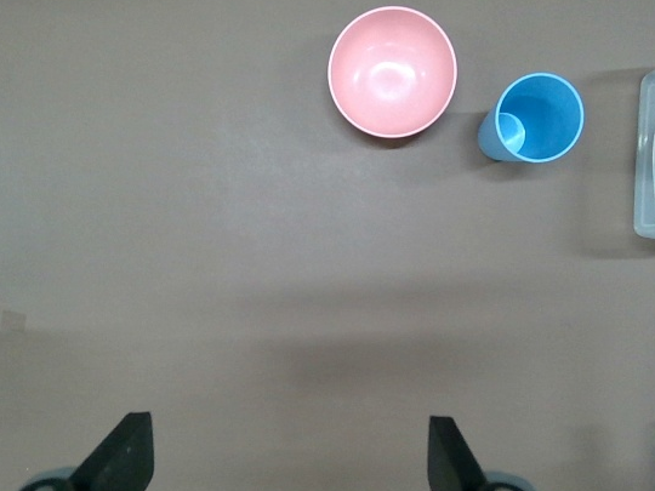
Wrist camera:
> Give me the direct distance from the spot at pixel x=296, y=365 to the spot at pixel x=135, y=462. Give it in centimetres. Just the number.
44.8
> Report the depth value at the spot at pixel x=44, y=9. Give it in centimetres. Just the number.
55.7
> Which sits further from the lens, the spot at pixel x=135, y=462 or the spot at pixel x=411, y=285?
spot at pixel x=411, y=285
